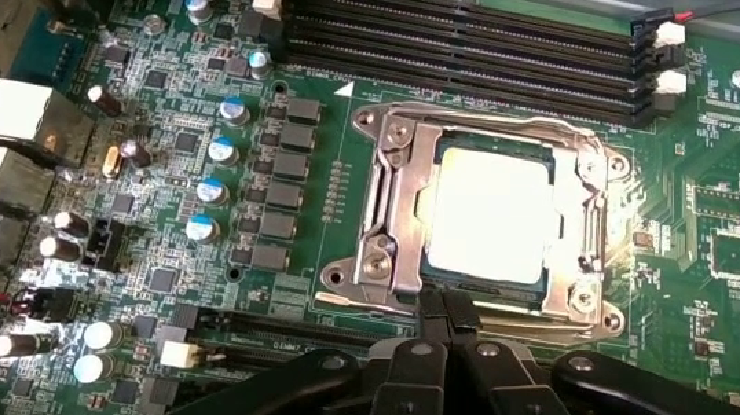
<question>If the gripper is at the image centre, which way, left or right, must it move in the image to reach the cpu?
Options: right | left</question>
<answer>right</answer>
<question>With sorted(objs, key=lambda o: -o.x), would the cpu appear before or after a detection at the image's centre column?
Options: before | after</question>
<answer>before</answer>
